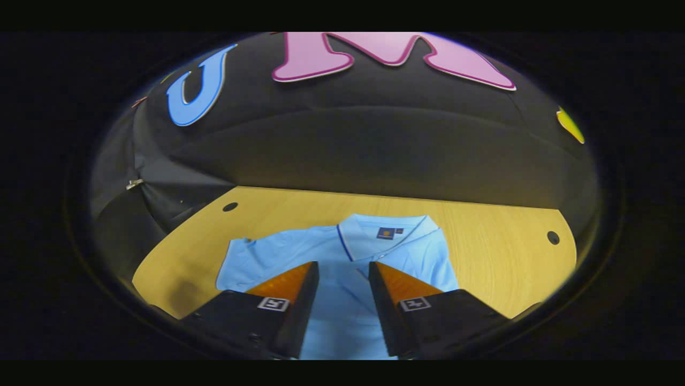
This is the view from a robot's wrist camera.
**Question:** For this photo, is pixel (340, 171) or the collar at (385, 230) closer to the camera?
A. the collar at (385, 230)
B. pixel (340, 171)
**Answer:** A

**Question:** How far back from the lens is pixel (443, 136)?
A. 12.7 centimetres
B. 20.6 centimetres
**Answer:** B

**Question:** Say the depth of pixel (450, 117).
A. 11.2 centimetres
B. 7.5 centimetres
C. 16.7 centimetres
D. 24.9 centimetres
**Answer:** C

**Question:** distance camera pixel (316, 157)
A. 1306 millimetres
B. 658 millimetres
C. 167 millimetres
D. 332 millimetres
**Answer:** D

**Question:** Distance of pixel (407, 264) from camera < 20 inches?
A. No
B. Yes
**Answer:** B

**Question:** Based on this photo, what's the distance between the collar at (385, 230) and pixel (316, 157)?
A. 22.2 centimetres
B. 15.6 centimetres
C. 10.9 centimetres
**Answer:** A

